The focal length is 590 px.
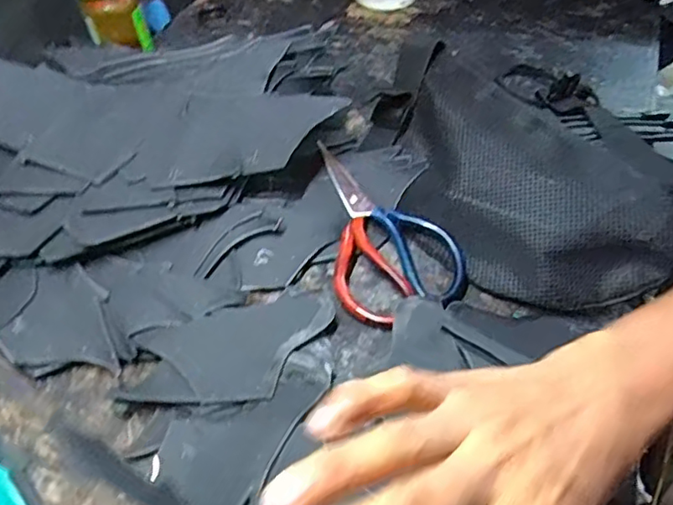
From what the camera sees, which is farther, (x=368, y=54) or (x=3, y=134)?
(x=368, y=54)

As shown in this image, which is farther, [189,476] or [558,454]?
[189,476]

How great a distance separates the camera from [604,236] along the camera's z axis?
0.431 metres

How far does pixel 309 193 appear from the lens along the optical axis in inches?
20.86

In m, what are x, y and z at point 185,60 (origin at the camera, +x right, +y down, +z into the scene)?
(-0.143, -0.183, 0.577)

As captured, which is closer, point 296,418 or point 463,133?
point 296,418

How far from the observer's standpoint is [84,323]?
0.464 metres

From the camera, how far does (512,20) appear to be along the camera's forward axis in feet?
2.539

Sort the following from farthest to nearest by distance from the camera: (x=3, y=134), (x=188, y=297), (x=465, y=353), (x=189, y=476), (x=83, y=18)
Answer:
1. (x=83, y=18)
2. (x=3, y=134)
3. (x=188, y=297)
4. (x=465, y=353)
5. (x=189, y=476)

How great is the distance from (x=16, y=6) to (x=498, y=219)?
531 millimetres

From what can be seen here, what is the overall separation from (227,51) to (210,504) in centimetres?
39.7

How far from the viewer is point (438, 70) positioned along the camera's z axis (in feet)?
1.789

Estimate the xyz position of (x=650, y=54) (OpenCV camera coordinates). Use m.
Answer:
(0.383, -0.242, 0.695)

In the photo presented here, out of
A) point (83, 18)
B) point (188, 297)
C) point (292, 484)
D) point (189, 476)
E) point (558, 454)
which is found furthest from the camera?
point (83, 18)

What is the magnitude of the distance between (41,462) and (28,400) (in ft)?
0.168

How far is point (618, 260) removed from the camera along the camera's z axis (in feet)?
1.402

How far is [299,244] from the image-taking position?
50.7cm

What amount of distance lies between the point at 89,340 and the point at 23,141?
0.193 meters

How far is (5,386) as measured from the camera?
45.6 cm

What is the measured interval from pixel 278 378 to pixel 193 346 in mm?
74

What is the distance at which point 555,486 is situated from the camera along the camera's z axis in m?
0.206

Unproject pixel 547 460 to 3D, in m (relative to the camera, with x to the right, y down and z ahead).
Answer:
(0.077, 0.076, 0.211)

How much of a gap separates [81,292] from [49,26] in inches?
13.75
